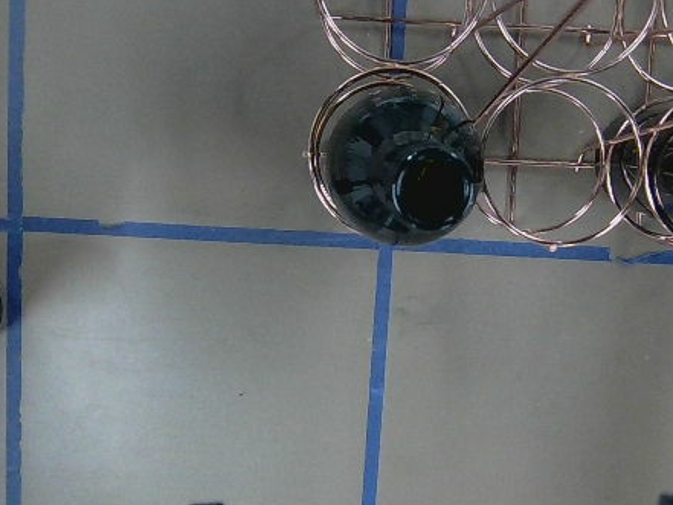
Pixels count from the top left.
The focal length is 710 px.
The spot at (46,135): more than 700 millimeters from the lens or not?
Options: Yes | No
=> No
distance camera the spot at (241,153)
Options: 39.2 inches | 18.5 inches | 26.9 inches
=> 18.5 inches
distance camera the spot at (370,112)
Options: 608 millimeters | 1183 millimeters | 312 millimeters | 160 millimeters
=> 312 millimeters
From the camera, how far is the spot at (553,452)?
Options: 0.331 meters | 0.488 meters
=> 0.488 meters
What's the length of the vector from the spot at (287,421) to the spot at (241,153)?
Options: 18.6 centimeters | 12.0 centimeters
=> 18.6 centimeters
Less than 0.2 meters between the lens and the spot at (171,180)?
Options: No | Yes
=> No
